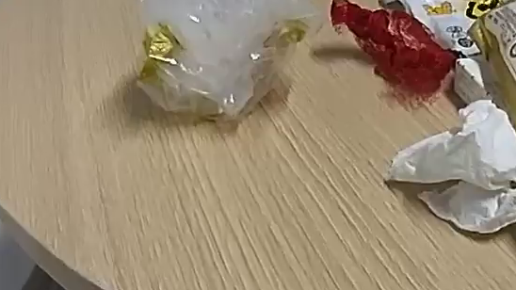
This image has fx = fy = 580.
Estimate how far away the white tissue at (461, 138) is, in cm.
23.8
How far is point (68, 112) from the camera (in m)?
0.297
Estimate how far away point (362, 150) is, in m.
0.277
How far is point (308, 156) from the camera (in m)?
0.271
